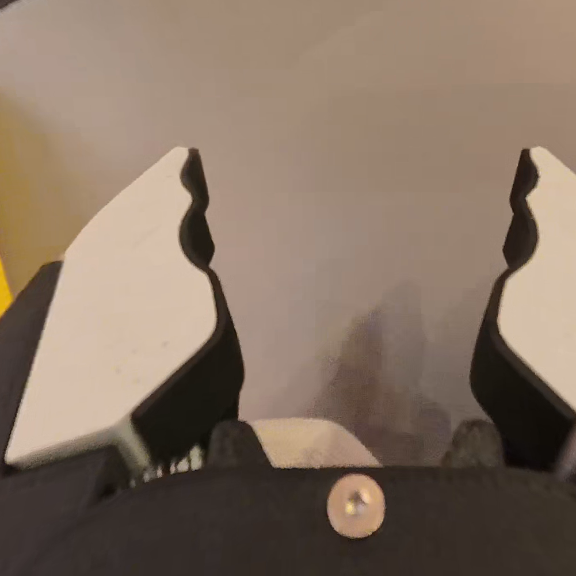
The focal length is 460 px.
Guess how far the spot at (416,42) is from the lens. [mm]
Roughly 203 mm.

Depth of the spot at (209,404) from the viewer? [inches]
Roughly 3 in.

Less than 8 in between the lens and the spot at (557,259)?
Yes.

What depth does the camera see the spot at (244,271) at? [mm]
Roughly 197 mm.

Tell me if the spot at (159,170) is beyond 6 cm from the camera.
Yes.

